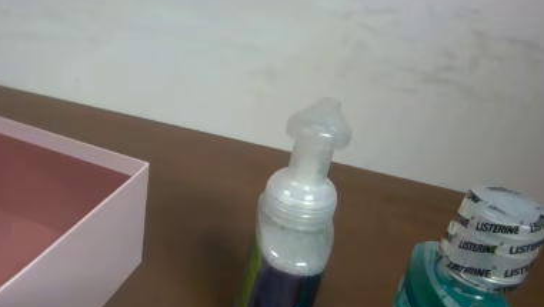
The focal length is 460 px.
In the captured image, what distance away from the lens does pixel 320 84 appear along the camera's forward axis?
1.962 feet

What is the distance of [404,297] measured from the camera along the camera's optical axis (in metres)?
0.21

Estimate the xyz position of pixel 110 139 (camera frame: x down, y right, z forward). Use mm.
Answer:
(-18, -204, 567)

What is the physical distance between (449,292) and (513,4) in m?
0.45

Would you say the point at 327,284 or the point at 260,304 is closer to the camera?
the point at 260,304

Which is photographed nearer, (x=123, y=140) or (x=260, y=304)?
(x=260, y=304)

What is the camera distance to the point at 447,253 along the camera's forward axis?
197mm

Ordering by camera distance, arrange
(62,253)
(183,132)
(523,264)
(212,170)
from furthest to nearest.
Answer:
(183,132) → (212,170) → (62,253) → (523,264)

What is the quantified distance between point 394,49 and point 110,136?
0.36 m

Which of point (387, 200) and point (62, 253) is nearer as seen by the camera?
point (62, 253)

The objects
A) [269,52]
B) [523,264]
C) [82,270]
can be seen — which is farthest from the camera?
[269,52]

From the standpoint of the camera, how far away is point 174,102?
63.1 centimetres

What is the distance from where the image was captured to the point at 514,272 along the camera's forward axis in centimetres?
18.7

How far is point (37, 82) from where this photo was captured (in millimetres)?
645

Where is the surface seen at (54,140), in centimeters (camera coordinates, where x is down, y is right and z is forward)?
(-1.0, -16.9, 34.4)

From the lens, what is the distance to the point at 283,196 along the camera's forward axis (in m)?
0.25

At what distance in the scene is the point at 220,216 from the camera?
0.46m

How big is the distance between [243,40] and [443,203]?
0.32 meters

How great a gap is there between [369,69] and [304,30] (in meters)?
0.09

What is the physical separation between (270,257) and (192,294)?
123 millimetres

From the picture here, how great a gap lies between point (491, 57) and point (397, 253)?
259mm

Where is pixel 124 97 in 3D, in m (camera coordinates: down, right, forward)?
(-0.078, -0.207, 0.637)

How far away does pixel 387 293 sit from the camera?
15.91 inches
